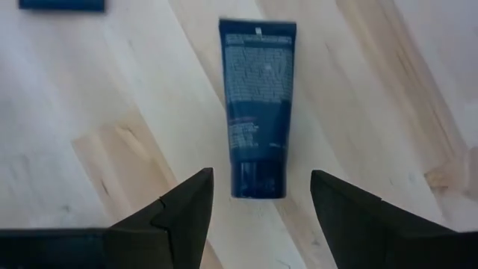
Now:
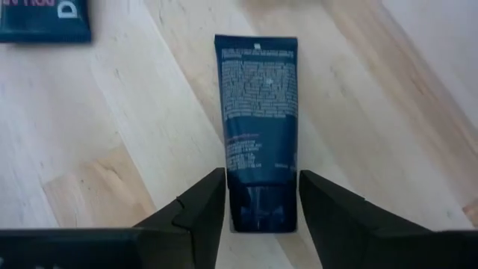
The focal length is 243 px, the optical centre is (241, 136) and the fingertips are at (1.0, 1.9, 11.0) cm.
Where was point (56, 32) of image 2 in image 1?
[71, 0]
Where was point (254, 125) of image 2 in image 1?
[253, 109]
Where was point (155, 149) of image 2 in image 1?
[166, 114]
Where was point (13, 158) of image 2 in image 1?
[44, 118]
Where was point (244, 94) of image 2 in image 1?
[245, 79]
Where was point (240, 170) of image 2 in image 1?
[241, 148]
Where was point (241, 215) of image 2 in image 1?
[241, 184]
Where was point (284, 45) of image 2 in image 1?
[283, 30]
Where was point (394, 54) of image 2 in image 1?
[387, 35]
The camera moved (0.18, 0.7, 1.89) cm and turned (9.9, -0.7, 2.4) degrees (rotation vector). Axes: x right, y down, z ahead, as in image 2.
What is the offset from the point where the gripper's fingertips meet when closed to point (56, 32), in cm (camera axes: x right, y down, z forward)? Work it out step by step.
Same point in image 1: (71, 0)
Lens distortion: small
With the camera's turn undone = (71, 0) rotated by (-9.9, 0.7, -2.4) degrees = (83, 58)
Shift in x = 83 - 56 = 27 px
Pixels from centre = 83 - 241 = -158 px
Depth = (focal length × move right - pixels from centre × move ahead) / shift = (243 × 0.18 - (-158) × 1.89) / 27 = (43.74 - (-298.62)) / 27 = 342.36 / 27 = 12.7 cm
Right of the camera = (x - centre x) × depth / focal length = (56 - 241) × 12.7 / 243 = -9.7 cm
Down from the camera = (y - centre y) × depth / focal length = (32 - 136) × 12.7 / 243 = -5.4 cm
From the fingertips = (right, down, depth) - fingertips = (-9.7, -5.4, 12.7) - (1.0, 1.9, 11.0) = (-10.7, -7.3, 1.7) cm
Would closing now pinch that exact spot? no
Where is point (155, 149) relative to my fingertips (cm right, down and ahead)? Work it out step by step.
Same point in image 1: (166, 114)
Lens distortion: small
With the camera's turn undone = (166, 114) rotated by (-9.9, 0.7, -2.4) degrees = (169, 159)
Shift in x = 169 - 155 = 14 px
Pixels from centre = 169 - 241 = -72 px
Depth = (focal length × move right - pixels from centre × move ahead) / shift = (243 × 0.18 - (-72) × 1.89) / 14 = (43.74 - (-136.08)) / 14 = 179.82 / 14 = 12.8 cm
Right of the camera = (x - centre x) × depth / focal length = (155 - 241) × 12.8 / 243 = -4.5 cm
Down from the camera = (y - centre y) × depth / focal length = (149 - 136) × 12.8 / 243 = 0.7 cm
From the fingertips = (right, down, depth) - fingertips = (-4.5, 0.7, 12.8) - (1.0, 1.9, 11.0) = (-5.5, -1.2, 1.8) cm
Would closing now pinch that exact spot? no
